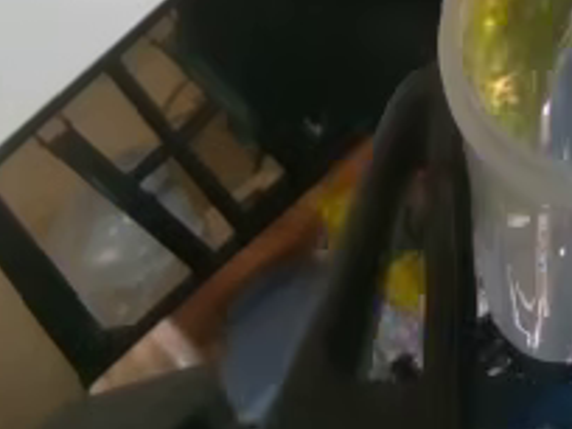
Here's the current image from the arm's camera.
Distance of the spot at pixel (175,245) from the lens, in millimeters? 1031 millimeters
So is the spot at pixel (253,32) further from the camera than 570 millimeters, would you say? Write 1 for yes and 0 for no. 1
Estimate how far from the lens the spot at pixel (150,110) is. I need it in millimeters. 1034 millimeters
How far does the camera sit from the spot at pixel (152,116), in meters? 1.033 meters
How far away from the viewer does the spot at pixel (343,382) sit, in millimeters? 85 millimeters
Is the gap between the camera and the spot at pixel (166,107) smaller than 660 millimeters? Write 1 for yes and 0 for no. 0
